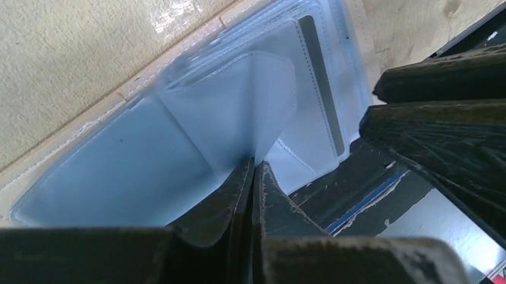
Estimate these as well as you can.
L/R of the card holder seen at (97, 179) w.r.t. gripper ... left
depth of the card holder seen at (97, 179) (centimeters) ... 12
